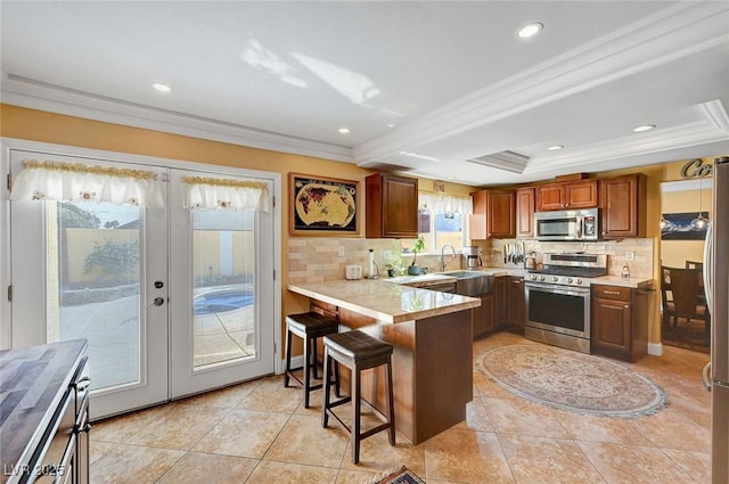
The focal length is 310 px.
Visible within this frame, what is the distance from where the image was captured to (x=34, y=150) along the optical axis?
7.28ft

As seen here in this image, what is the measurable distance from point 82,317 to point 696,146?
564 centimetres

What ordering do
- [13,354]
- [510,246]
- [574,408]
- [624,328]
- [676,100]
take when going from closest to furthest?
[13,354]
[676,100]
[574,408]
[624,328]
[510,246]

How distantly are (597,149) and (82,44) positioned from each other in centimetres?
473

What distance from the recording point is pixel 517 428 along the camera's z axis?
7.66ft

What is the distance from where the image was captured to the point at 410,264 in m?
4.64

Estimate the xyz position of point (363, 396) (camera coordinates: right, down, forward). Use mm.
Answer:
(-5, 1309, 2594)

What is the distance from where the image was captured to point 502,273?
4754 millimetres

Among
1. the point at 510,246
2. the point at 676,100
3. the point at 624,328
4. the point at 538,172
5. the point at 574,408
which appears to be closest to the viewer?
the point at 676,100

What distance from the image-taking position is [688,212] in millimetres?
3693

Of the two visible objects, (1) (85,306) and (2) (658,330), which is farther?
(2) (658,330)

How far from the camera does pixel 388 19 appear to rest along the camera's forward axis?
1.54m

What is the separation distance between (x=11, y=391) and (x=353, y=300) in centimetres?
174

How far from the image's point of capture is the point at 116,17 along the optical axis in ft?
4.99

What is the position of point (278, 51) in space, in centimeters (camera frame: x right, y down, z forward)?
(-50, -111, 180)

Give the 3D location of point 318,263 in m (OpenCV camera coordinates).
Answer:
(-0.53, 0.25, 3.56)

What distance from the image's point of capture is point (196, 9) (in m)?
1.47

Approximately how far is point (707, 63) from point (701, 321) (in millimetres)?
3718

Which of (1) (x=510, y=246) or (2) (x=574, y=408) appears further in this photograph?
(1) (x=510, y=246)

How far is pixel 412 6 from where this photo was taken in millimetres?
1453

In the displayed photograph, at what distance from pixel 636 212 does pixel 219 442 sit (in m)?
5.00

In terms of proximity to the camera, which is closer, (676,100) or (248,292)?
(676,100)

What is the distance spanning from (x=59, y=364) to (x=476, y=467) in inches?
90.2
